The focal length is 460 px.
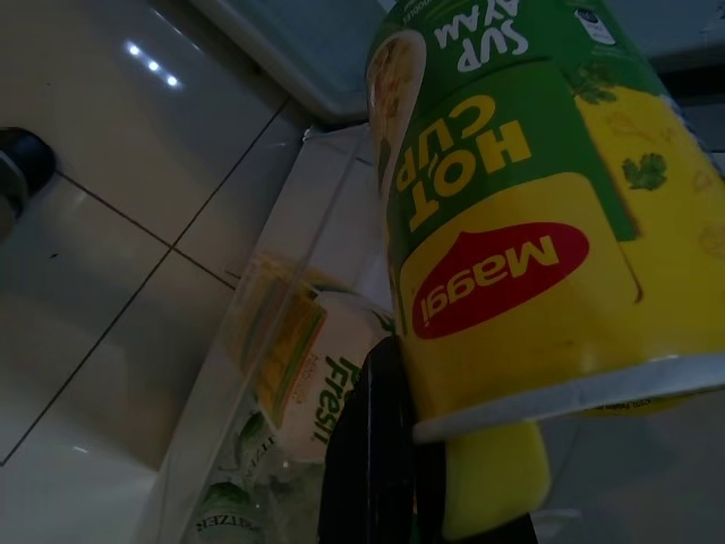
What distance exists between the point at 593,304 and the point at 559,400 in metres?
0.014

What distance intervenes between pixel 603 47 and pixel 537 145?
0.095ft

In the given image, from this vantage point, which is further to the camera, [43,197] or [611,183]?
[43,197]

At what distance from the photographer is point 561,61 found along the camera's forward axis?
82 mm

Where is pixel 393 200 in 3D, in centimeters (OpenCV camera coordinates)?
(0.7, -1.4, 9.8)

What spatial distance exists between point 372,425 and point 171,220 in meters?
0.567

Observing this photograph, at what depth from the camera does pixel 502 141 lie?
77 millimetres

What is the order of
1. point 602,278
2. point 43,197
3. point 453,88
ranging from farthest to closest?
point 43,197 > point 453,88 > point 602,278

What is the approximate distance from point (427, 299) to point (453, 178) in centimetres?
2.2

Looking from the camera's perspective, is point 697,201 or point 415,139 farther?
point 415,139

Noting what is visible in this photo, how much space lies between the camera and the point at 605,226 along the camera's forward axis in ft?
0.213

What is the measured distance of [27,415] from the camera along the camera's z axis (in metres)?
0.531

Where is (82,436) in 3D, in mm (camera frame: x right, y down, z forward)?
(-342, 207, 555)

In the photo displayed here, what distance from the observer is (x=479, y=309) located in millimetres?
68

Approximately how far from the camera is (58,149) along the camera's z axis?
51.5 cm

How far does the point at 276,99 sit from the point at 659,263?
0.597 m

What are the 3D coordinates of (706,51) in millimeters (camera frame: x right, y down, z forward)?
(162, -101, 216)

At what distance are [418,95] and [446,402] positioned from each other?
6.5 cm

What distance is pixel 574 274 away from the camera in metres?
0.063

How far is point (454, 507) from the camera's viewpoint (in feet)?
0.218

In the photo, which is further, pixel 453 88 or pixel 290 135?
pixel 290 135

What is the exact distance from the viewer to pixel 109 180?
0.542 m

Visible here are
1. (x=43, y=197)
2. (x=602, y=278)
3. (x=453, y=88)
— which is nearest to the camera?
(x=602, y=278)
